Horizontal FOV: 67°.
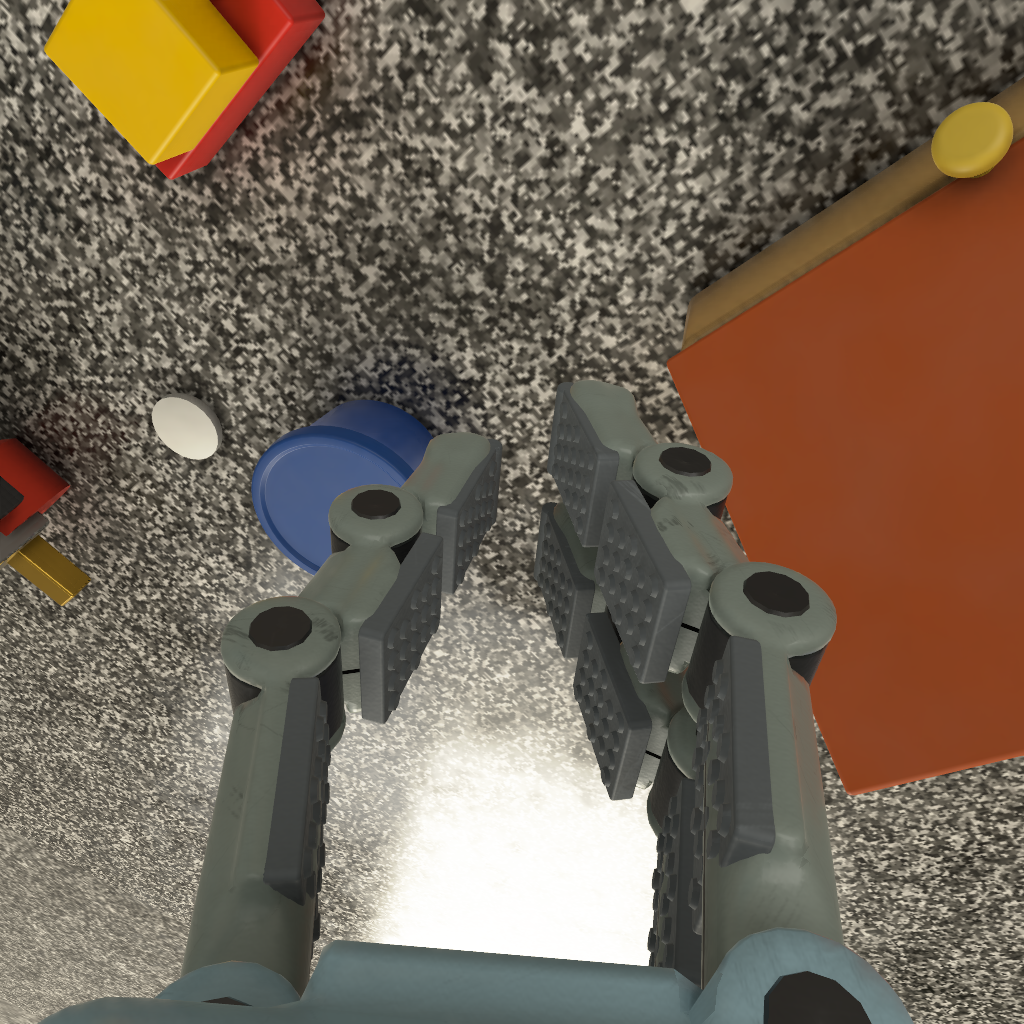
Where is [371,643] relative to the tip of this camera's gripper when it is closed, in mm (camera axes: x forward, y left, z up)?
(-43, 20, -19)

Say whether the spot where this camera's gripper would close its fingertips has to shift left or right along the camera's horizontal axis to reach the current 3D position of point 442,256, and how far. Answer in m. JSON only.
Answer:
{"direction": "left", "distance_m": 0.033}

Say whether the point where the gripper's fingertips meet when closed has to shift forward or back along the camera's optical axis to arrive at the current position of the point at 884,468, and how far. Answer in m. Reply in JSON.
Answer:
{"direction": "forward", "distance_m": 0.097}

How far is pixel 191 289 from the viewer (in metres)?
0.39

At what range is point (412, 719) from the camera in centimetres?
55.7

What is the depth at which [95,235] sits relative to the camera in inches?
15.22

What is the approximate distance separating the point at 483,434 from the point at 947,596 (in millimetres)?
232

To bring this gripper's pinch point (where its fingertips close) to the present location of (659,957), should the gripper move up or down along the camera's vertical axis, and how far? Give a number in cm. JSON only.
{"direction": "down", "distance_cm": 5.4}

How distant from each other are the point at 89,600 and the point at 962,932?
66.7 centimetres

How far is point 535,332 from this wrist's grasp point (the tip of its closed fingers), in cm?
23.1

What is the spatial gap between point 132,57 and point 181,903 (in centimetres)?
85.4

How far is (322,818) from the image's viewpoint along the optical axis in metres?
0.09

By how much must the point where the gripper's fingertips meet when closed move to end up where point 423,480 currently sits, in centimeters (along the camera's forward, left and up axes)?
(-1.3, 1.7, 0.3)

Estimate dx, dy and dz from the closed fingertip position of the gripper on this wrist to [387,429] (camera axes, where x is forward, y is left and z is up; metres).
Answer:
(0.234, 0.063, 0.038)

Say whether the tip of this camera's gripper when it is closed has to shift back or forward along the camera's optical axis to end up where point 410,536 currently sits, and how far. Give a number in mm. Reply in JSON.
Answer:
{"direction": "back", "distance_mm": 24}

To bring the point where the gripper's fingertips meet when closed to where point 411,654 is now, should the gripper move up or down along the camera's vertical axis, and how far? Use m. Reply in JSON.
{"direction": "down", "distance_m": 0.023}

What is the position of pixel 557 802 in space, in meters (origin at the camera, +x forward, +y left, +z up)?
(0.574, -0.034, -0.214)

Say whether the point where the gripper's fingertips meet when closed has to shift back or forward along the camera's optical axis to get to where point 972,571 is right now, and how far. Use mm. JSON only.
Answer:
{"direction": "forward", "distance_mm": 81}

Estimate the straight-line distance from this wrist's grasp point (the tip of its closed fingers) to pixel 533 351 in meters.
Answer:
0.23

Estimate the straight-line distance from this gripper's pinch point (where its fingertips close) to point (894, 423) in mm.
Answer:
154
